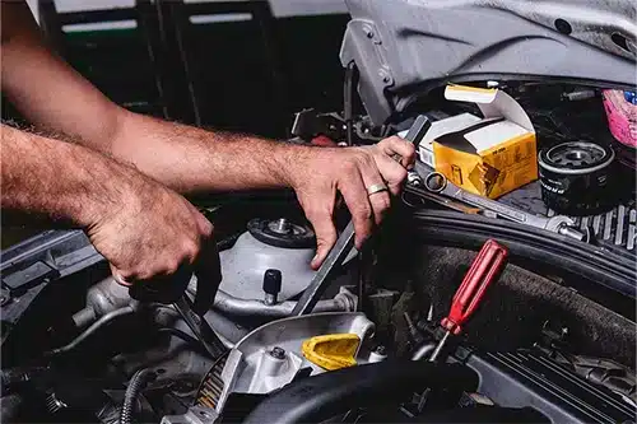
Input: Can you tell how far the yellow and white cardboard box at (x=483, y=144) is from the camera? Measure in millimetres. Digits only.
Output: 1598
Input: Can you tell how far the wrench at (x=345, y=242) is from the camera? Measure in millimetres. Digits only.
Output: 1506
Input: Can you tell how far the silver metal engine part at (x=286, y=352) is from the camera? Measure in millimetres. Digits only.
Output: 1375
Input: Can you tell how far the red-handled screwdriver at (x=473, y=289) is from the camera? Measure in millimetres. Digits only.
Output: 1373
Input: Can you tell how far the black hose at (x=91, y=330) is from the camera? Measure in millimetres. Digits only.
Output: 1517
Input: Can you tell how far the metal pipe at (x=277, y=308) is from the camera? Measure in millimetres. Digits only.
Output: 1495
